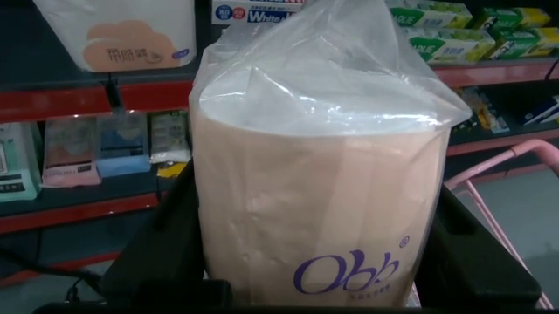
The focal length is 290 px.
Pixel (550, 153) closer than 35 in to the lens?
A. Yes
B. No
A.

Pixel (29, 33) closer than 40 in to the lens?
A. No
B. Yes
B.

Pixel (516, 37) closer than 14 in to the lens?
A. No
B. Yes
A.

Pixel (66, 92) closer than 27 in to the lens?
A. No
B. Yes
B.

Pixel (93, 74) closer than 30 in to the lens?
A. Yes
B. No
A.

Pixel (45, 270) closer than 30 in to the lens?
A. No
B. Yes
A.

